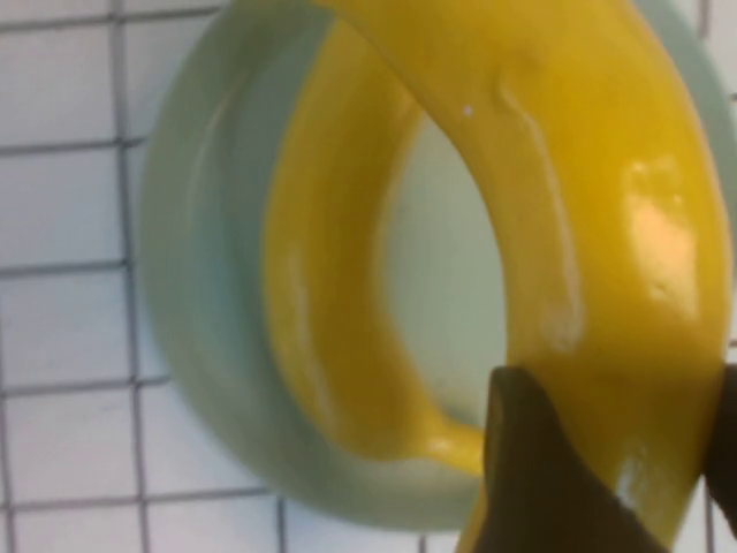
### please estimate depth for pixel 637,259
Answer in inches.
around 4.0in

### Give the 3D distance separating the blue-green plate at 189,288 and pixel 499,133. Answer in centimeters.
around 14.8cm

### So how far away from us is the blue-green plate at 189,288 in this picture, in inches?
around 9.1in

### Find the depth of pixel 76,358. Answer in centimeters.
around 24.1cm

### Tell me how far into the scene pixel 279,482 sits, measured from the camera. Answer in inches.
around 9.0in

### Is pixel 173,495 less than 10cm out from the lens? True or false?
false

